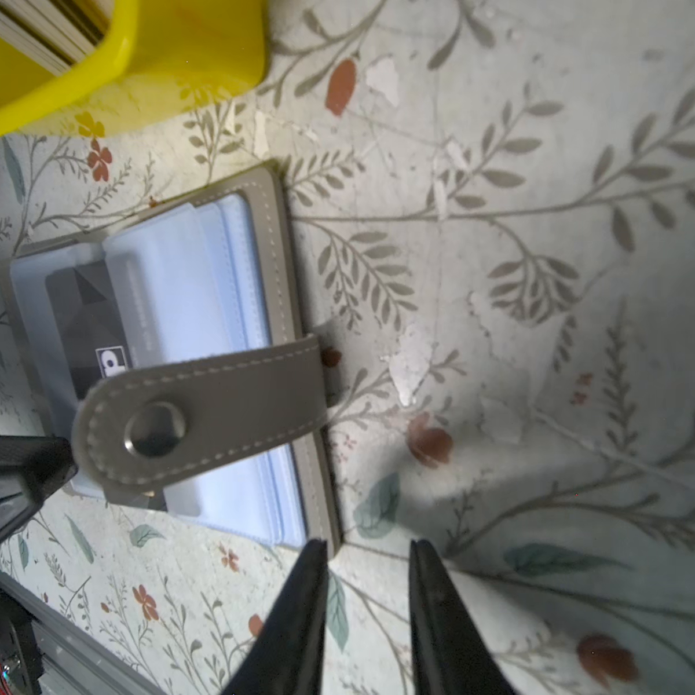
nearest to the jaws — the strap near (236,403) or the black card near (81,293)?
the strap
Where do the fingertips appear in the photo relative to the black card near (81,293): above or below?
below
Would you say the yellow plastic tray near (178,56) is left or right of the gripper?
left
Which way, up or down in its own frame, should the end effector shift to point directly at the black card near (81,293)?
up
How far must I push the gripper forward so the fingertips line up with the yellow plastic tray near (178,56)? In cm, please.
approximately 2.5 cm
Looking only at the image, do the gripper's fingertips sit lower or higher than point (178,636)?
higher
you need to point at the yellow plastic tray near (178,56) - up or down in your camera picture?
up
